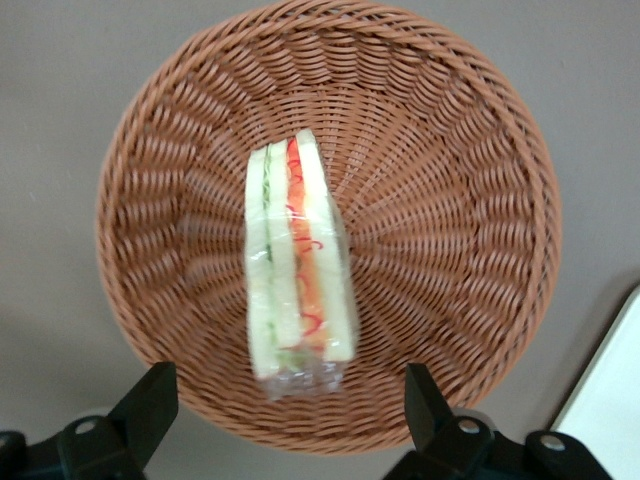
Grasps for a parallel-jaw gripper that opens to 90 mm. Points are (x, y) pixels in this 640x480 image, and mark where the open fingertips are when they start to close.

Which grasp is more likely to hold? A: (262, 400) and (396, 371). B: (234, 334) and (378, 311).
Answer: B

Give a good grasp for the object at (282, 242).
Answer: [[233, 318], [370, 280]]

